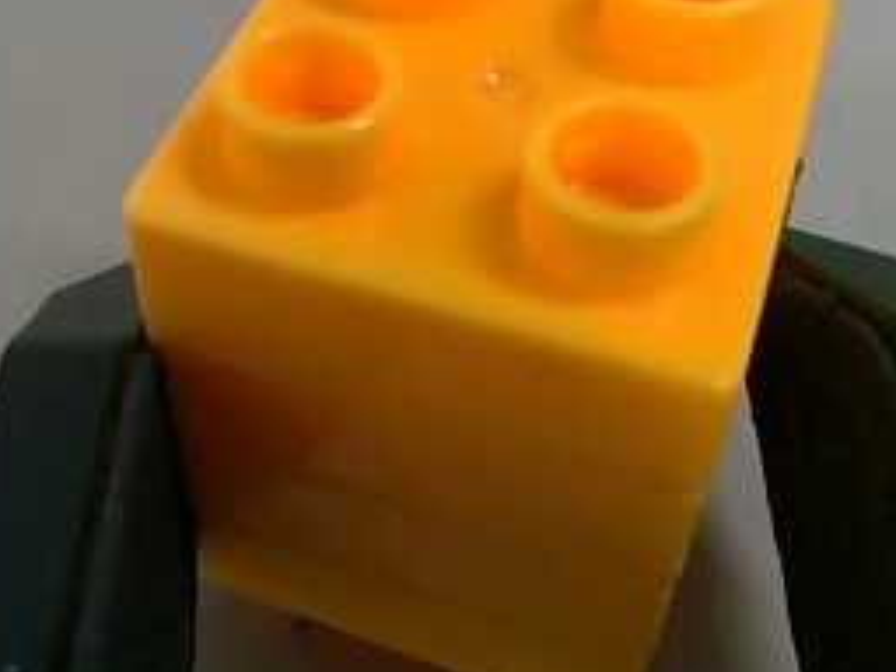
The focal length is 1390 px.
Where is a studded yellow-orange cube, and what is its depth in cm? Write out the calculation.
Pixel: (460, 211)
Edge pixels: (158, 152), (746, 348)
Apparent span = sqrt((746 - 158)**2 + (348 - 152)**2) = 620 px
Actual span ~ 3.3 cm
Depth = focal length * actual span / apparent span = 1390 * 3.3 / 620 = 7.4 cm
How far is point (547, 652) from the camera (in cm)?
9.0
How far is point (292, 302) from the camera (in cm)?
7.4
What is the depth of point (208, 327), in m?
0.077
